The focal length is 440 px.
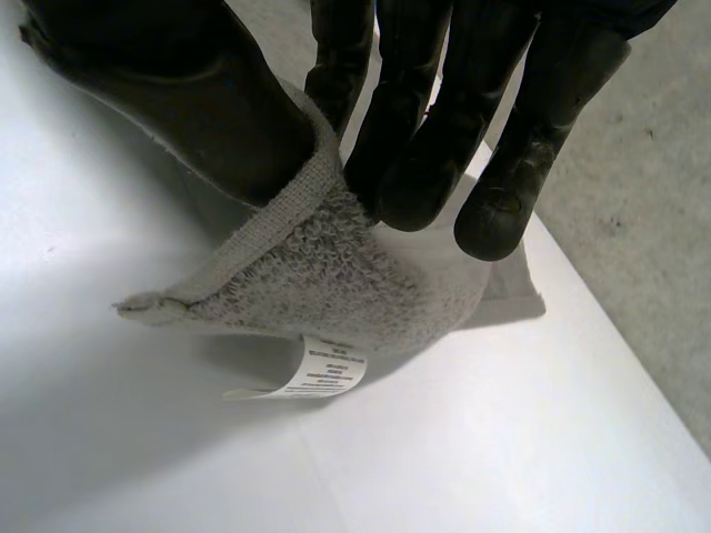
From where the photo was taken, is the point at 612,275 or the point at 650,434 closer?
the point at 650,434

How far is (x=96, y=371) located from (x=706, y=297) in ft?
2.104

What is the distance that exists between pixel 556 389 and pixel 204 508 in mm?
306

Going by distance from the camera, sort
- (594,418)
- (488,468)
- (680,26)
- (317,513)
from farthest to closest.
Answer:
(680,26) → (594,418) → (488,468) → (317,513)

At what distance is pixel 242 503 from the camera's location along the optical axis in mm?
153

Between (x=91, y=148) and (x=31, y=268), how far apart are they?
0.228ft

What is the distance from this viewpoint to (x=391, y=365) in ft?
0.803

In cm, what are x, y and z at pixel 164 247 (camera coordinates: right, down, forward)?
(-8.2, -0.7, 19.3)

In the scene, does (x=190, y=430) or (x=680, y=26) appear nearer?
(x=190, y=430)

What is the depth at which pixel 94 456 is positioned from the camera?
0.440ft

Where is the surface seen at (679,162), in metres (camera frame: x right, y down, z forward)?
(0.399, -0.122, 0.527)

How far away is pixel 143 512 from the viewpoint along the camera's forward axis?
0.436 ft

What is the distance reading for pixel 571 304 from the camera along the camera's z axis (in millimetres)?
514

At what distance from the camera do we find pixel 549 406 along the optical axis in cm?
33.4

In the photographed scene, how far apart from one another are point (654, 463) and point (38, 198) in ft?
1.731

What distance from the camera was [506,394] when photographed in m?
0.303

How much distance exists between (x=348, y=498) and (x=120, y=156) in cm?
18.5

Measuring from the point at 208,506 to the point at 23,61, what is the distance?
0.211 meters

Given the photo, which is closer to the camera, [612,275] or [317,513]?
[317,513]

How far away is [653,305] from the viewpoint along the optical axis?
22.09 inches

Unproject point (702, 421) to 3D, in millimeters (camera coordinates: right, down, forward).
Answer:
(440, 199, 544)

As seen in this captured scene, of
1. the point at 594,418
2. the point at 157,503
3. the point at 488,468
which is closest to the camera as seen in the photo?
the point at 157,503

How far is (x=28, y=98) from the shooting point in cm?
19.1
